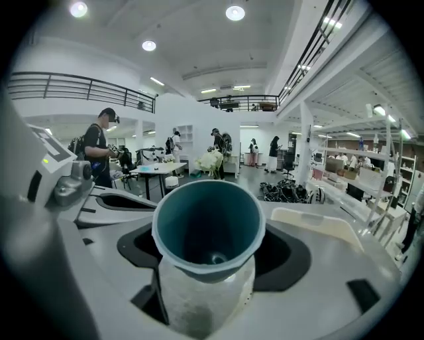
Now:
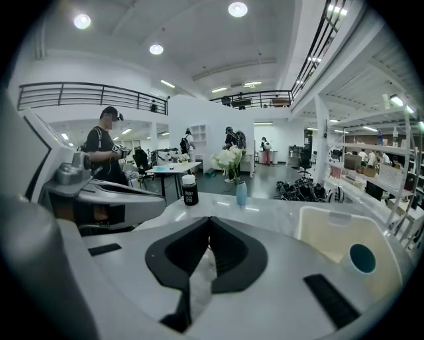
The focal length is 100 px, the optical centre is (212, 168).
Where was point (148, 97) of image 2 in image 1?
[136, 94]
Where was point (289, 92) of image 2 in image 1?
[276, 97]
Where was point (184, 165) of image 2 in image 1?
[169, 166]
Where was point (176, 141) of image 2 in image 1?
[162, 141]
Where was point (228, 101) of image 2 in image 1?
[217, 103]
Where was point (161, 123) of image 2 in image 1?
[147, 121]
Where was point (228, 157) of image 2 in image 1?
[209, 160]
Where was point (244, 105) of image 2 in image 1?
[232, 107]
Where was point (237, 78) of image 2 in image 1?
[227, 80]
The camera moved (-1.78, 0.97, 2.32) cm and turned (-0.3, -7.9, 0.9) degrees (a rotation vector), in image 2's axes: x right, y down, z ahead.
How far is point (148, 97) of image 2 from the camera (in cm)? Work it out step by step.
In image 1: (136, 94)
Lens distortion: too large to triangulate
Estimated depth ≈ 356.7 cm
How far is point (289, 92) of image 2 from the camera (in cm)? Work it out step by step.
In image 1: (276, 97)
Lens distortion: too large to triangulate
Estimated depth ≈ 318.8 cm
